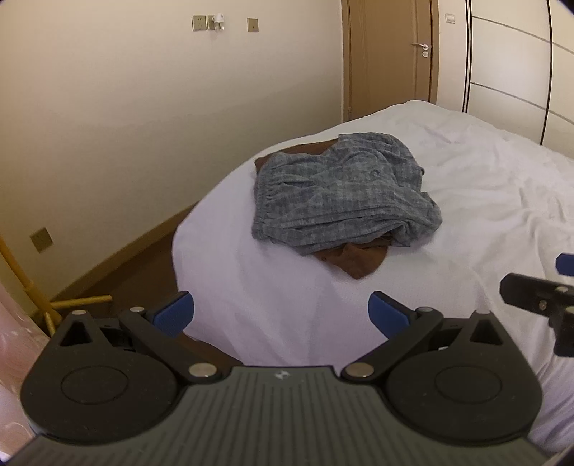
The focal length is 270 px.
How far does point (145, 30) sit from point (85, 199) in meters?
0.919

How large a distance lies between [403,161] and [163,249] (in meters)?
1.421

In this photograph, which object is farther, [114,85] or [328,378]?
[114,85]

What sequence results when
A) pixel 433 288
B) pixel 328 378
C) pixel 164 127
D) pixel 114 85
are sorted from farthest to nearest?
pixel 164 127
pixel 114 85
pixel 433 288
pixel 328 378

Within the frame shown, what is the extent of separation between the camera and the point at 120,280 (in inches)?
50.06

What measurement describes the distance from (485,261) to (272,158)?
0.399 metres

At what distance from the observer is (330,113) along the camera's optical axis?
2499mm

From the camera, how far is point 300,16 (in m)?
1.678

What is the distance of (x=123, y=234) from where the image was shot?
132.4 centimetres

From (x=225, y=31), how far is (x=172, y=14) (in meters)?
0.390

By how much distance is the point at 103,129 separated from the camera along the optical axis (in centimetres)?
102.8

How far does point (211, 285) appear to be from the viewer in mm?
452

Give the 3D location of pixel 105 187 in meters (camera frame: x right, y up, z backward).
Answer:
(-0.908, 0.212, -1.147)

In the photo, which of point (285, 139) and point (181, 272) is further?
point (285, 139)

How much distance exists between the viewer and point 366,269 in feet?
1.051

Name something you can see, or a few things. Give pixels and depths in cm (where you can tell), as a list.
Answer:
- yellow wooden stand (31, 297)
- white bed (484, 201): 42.9 cm
- brown garment (358, 258): 32.4 cm
- wooden door (387, 53): 203.6 cm
- crumpled grey checked garment (340, 193): 34.7 cm

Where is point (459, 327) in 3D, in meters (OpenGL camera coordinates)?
(0.062, -0.035, -0.074)

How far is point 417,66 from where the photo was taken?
1.924 meters
